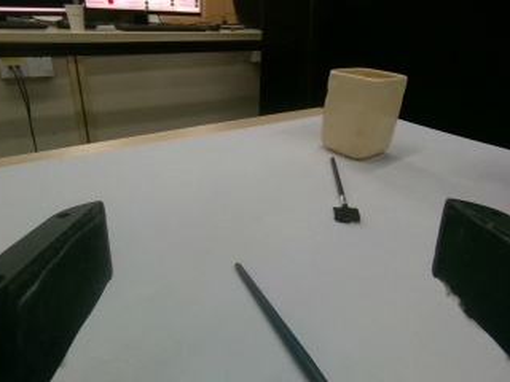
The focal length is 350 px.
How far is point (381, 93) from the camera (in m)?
0.432
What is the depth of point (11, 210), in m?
0.327
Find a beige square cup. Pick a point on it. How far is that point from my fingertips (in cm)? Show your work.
Where the fingertips would meet: pixel (267, 214), depth ≈ 11.4 cm
Beige square cup: pixel (365, 91), depth ≈ 43.4 cm
Forward = object depth - fingertip depth = 43.4 - 11.4 = 32.0 cm
Right of the fingertips ≈ 15.1 cm
Down from the fingertips ≈ -13.4 cm
Distance = sqrt(forward^2 + right^2 + down^2) = sqrt(32.0^2 + 15.1^2 + (-13.4)^2) = 37.8 cm
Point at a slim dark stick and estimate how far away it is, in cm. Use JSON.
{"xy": [306, 363], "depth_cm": 19.6}
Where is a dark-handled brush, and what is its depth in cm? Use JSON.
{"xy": [346, 215], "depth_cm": 34.3}
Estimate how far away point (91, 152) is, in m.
0.523
